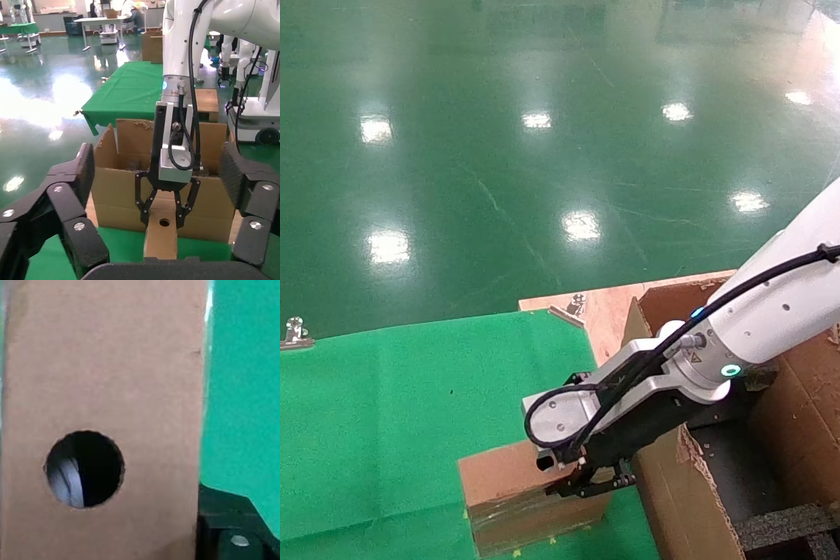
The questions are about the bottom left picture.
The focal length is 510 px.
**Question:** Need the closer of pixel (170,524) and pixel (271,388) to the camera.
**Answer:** Pixel (170,524).

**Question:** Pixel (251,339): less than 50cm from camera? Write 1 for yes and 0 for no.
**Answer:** 1

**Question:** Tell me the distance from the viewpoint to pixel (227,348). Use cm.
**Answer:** ~40.8cm.

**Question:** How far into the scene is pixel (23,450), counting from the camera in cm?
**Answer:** ~12.3cm.

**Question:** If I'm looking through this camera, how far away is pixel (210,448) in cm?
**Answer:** ~40.1cm.

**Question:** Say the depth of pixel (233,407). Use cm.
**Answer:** ~40.6cm.

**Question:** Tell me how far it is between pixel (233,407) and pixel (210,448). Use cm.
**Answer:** ~3.6cm.

